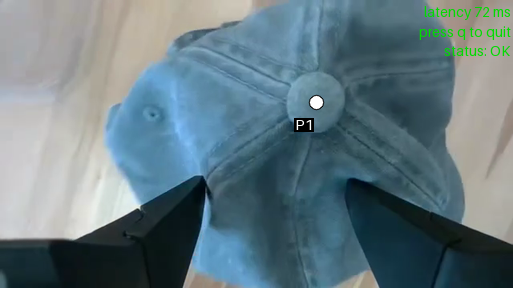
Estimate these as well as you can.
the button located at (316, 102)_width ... 2.1 centimeters
